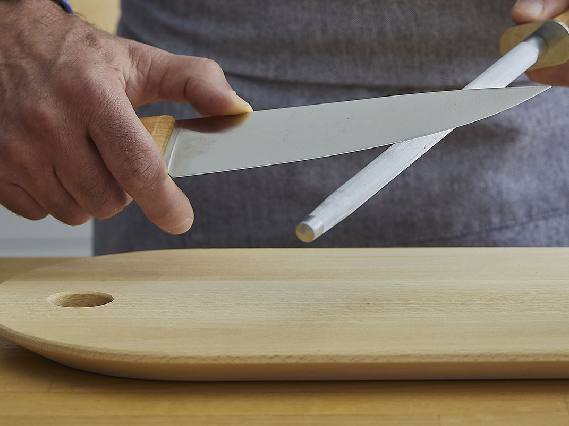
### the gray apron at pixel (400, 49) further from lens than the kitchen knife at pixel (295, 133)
yep

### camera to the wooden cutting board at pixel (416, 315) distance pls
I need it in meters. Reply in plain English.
The distance between the lens and the wooden cutting board at pixel (416, 315) is 0.641 meters.

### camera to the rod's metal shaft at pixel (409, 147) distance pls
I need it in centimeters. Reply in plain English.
The z-distance from the camera to the rod's metal shaft at pixel (409, 147) is 66.3 centimeters.

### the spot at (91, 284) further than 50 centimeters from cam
yep

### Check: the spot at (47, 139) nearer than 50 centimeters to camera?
nope

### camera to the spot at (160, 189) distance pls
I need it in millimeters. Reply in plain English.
The z-distance from the camera to the spot at (160, 189) is 663 millimeters.

